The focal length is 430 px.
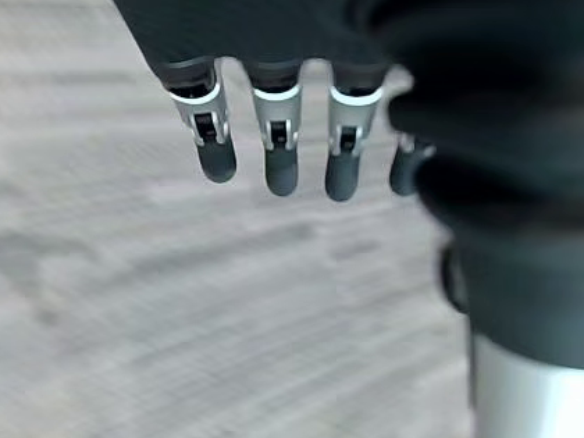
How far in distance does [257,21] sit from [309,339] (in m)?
0.599

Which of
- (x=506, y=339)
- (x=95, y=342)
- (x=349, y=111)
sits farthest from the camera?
(x=95, y=342)

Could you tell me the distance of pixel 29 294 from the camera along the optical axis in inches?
20.56

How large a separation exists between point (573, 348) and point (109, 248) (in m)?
0.573

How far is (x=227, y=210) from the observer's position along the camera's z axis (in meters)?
0.638

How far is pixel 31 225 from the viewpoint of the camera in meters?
0.539

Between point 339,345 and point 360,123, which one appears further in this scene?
point 339,345

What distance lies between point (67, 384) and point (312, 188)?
0.418 metres

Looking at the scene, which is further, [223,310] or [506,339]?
[223,310]

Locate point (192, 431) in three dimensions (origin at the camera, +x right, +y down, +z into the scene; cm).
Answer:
(-12.5, 27.0, 55.0)

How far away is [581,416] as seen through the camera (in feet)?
0.194

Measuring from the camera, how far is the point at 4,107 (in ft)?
1.824

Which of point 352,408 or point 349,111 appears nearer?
point 349,111

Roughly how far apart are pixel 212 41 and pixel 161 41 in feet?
0.042

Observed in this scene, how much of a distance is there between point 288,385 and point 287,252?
0.641 ft

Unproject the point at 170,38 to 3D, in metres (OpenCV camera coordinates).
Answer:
(-0.025, -0.038, 0.101)

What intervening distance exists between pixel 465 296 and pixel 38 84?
2.059 ft

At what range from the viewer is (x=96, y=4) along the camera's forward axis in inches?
24.62

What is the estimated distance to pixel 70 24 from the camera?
0.606m

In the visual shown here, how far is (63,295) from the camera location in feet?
1.752

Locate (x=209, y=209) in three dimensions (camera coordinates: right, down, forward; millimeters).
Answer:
(-113, -12, 628)

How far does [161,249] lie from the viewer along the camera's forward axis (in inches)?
23.19

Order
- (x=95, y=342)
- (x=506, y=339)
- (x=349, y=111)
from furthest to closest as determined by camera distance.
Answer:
(x=95, y=342), (x=349, y=111), (x=506, y=339)
